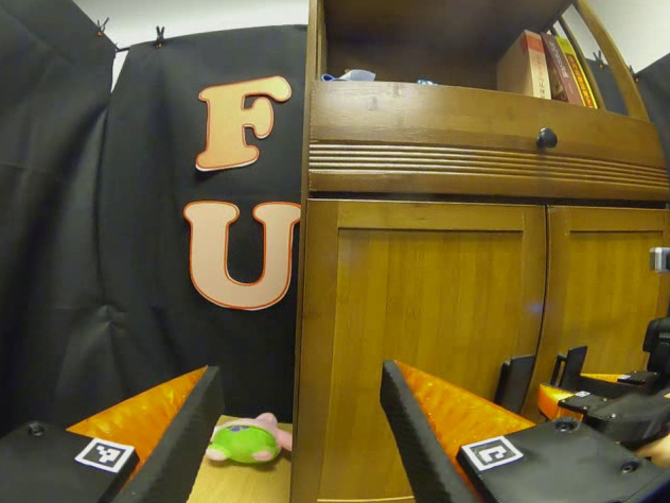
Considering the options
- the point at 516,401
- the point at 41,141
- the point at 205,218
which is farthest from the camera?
the point at 205,218

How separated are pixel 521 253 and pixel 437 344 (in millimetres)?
147

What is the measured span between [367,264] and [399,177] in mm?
107

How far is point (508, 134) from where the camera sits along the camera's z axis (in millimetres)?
343

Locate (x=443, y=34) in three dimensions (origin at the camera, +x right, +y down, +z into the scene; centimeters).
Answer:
(30.9, -62.9, 68.8)

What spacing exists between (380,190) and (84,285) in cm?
79.2

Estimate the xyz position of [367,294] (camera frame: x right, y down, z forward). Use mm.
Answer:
(33, 50, 345)

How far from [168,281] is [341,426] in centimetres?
73.2

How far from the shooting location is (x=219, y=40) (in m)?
0.91

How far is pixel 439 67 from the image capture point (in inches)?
29.57

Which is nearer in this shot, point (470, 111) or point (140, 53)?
point (470, 111)

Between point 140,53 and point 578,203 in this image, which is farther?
point 140,53

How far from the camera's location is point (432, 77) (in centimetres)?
75.2

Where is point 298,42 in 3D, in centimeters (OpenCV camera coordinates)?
(-10.2, -76.0, 89.9)

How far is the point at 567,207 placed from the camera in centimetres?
33.8

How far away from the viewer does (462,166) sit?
1.121 feet

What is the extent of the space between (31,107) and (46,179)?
214 mm

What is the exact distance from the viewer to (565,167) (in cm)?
34.1

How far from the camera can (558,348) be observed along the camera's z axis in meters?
0.34

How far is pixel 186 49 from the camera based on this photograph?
0.90 meters

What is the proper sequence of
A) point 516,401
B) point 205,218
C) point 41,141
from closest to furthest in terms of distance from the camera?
1. point 516,401
2. point 41,141
3. point 205,218

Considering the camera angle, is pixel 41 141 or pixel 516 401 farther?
pixel 41 141

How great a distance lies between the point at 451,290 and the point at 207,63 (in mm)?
1065
